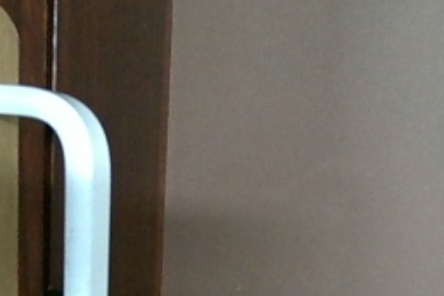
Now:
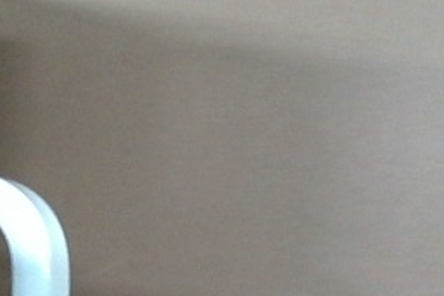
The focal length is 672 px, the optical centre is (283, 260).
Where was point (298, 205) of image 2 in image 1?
out of view
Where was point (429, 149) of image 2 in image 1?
out of view
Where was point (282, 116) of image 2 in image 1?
out of view
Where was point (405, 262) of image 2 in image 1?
out of view
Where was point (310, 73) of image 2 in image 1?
out of view
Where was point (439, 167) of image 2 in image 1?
out of view
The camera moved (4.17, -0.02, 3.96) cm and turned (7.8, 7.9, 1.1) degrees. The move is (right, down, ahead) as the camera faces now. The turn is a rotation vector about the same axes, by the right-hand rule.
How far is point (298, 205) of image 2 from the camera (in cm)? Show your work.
In image 1: out of view, so can't triangulate
Depth: about 27.2 cm
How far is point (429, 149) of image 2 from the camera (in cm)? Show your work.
In image 1: out of view, so can't triangulate
Depth: about 27.0 cm
